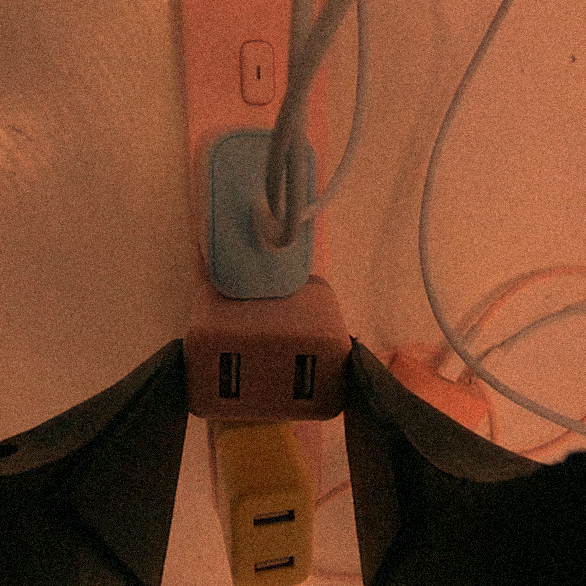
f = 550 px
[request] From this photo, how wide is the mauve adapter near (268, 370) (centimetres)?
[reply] It measures about 3.9 cm.
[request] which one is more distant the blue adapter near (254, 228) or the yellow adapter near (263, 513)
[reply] The yellow adapter is the farther one.
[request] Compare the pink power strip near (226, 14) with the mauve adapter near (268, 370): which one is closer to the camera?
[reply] Closer: the mauve adapter
